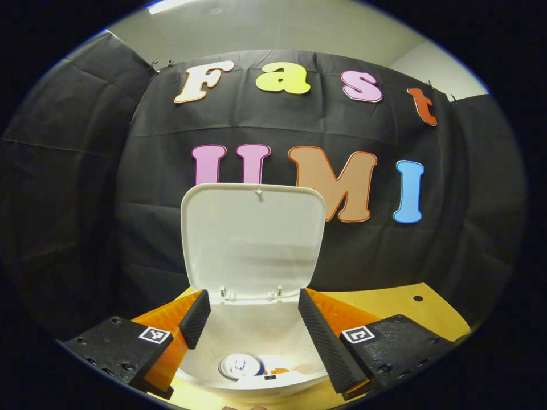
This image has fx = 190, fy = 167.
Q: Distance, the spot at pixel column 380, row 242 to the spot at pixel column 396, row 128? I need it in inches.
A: Close to 21.0 in.
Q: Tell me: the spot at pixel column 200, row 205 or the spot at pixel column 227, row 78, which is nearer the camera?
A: Pretty sure it's the spot at pixel column 200, row 205.
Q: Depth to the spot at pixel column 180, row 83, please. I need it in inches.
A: About 23.2 in from the camera.
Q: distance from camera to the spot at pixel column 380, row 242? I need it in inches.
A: Roughly 25.1 in.
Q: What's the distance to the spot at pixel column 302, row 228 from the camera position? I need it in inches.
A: Maybe 8.8 in.
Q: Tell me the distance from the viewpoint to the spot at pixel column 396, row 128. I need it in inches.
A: Looks like 21.4 in.
